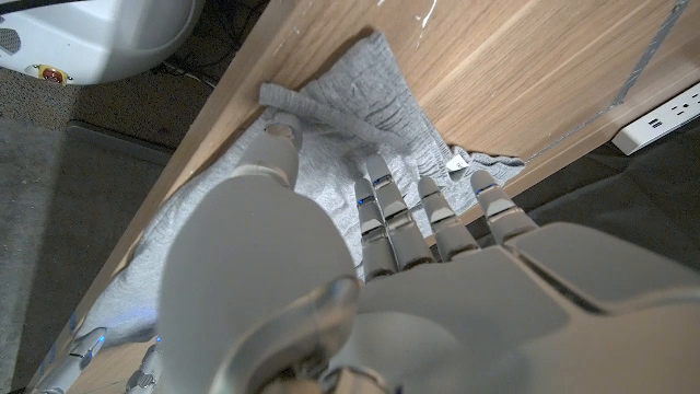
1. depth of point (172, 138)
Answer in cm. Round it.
109
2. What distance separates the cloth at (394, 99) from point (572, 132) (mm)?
429
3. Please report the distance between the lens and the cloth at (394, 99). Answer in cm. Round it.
15
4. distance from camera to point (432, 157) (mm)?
229
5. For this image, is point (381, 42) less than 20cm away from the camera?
Yes.
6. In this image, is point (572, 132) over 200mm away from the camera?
Yes.
